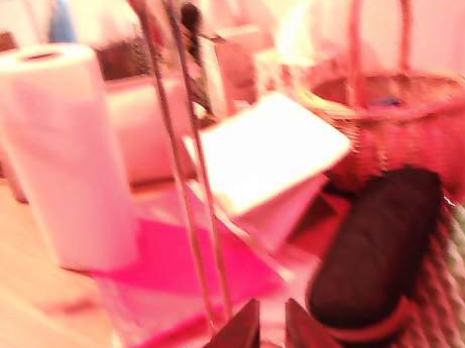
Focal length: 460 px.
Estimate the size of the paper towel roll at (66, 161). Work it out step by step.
True size ~ 23.2 cm
Edges: (29, 48), (103, 270)
Size in the image = sqrt((103 - 29)**2 + (270 - 48)**2) = 234 px
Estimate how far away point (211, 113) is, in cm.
86.7
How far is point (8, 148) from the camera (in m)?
0.435
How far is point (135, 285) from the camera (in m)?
0.458
